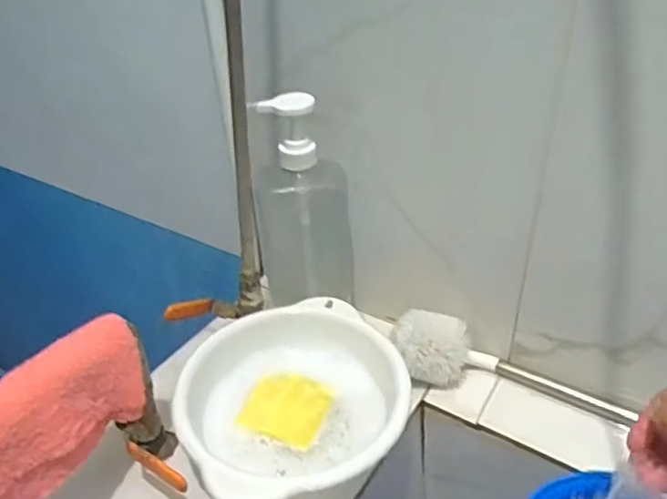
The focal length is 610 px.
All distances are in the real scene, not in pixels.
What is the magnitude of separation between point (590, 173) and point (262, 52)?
328mm

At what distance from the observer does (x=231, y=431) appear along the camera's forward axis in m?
0.572

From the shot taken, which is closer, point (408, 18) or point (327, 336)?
point (408, 18)

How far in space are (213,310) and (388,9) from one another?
13.37 inches

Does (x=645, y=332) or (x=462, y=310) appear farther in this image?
(x=462, y=310)

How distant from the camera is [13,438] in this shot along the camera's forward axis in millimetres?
414

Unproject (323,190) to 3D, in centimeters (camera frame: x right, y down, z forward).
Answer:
(-0.9, -5.8, 60.4)

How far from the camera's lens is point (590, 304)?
1.797ft

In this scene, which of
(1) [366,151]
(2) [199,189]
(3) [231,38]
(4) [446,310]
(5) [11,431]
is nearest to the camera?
(5) [11,431]

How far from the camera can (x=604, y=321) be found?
0.548 meters

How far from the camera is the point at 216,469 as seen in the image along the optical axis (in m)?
0.473

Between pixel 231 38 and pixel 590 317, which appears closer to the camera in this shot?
pixel 231 38

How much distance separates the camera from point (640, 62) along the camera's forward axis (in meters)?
0.427

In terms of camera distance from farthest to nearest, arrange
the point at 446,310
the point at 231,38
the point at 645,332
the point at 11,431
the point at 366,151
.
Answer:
the point at 446,310, the point at 366,151, the point at 645,332, the point at 231,38, the point at 11,431

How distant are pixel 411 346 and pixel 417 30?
0.296 meters

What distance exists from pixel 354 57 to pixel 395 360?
28.2 cm

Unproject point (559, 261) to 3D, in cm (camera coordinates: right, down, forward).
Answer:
(20.3, 1.1, 54.5)

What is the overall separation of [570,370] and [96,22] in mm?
819

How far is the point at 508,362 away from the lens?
0.632 meters

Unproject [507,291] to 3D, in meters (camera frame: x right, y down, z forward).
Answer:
(0.172, 0.042, 0.601)

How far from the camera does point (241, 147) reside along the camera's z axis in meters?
0.521

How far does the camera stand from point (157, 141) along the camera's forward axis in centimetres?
109.6

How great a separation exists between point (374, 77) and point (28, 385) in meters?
0.385
